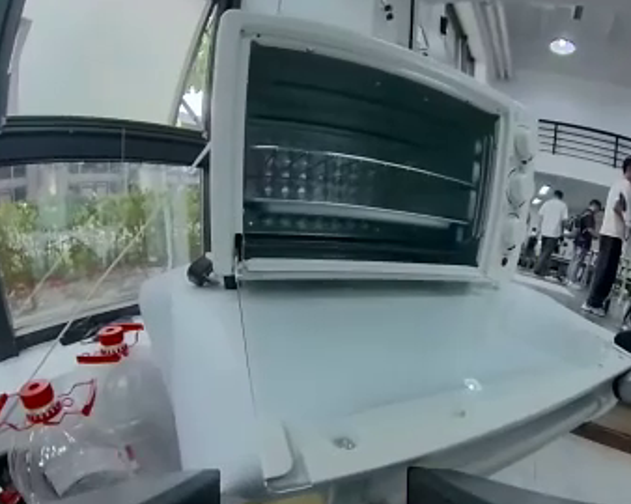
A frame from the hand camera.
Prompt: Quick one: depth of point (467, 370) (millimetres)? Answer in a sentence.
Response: The depth of point (467, 370) is 126 millimetres.

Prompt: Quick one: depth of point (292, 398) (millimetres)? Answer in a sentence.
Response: The depth of point (292, 398) is 102 millimetres.

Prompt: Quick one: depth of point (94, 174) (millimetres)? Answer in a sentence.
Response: The depth of point (94, 174) is 928 millimetres.

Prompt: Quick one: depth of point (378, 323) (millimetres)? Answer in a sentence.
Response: The depth of point (378, 323) is 164 millimetres.

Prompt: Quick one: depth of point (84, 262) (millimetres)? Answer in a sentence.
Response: The depth of point (84, 262) is 936 millimetres.

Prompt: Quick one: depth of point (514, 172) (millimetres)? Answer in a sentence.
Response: The depth of point (514, 172) is 351 millimetres.

